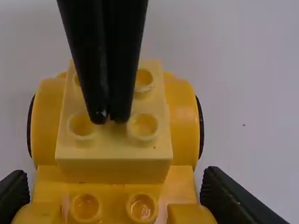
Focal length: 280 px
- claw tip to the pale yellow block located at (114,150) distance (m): 0.03
